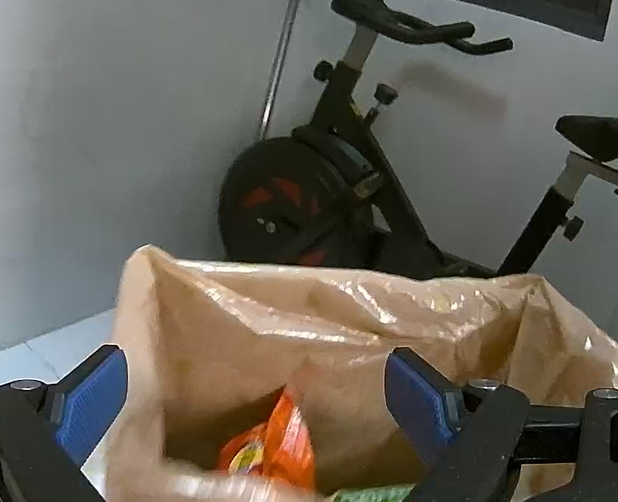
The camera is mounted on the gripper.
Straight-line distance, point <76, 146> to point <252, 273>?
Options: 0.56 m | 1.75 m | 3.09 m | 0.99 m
0.99 m
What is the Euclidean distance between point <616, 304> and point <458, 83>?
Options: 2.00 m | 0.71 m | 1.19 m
0.71 m
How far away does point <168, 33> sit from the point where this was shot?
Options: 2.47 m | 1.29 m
1.29 m
